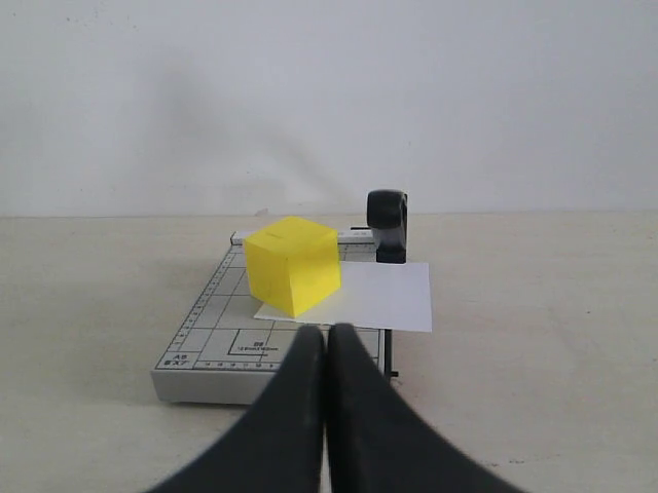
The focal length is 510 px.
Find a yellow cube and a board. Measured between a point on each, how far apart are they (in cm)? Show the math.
Yellow cube: pixel (291, 256), depth ~ 41.0 cm
Board: pixel (222, 356), depth ~ 39.4 cm
Gap across the image ~ 9.3 cm
Depth gap = 41.0 - 39.4 = 1.6 cm
Straight-line distance = sqrt(gap across the image**2 + depth gap**2) = sqrt(9.3**2 + 1.6**2) = 9.4 cm
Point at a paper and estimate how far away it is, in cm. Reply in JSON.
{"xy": [380, 295], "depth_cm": 45.0}
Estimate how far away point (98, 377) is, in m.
0.440
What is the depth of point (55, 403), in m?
0.415
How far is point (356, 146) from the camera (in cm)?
66.2
